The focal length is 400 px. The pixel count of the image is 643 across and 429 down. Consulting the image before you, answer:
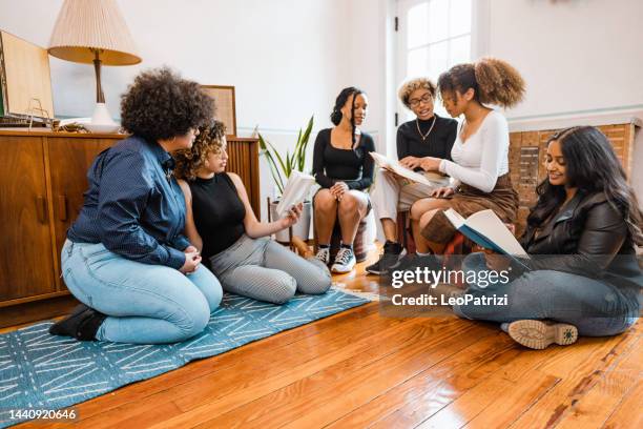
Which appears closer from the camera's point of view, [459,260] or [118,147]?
[118,147]

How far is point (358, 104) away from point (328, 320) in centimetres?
148

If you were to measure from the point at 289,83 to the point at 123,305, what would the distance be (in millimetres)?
2476

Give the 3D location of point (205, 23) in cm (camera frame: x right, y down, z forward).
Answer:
(-82, -135, 286)

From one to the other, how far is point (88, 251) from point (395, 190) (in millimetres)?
1517

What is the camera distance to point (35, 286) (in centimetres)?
169

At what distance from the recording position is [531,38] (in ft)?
8.52

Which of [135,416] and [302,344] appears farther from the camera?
[302,344]

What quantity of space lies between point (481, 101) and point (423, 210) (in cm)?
60

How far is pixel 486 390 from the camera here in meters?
1.12

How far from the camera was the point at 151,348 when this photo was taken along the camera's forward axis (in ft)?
4.71

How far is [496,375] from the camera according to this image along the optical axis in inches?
47.4

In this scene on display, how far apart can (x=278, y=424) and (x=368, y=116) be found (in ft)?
10.1

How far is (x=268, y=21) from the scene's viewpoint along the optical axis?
3.22 m

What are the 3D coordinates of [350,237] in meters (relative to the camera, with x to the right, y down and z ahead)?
(0.18, 0.14, 2.51)

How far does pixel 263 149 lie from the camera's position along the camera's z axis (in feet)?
10.2

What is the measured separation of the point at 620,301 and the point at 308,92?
2.80 m

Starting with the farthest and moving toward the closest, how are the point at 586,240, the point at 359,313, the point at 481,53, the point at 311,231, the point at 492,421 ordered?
the point at 311,231 > the point at 481,53 > the point at 359,313 > the point at 586,240 > the point at 492,421

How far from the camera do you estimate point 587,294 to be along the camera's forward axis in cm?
136

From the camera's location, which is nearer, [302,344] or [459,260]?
[302,344]

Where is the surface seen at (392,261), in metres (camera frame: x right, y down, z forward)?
(0.39, 0.26, 2.25)

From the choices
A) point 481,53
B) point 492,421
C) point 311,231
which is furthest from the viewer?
point 311,231

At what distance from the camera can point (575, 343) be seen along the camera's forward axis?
4.64 ft
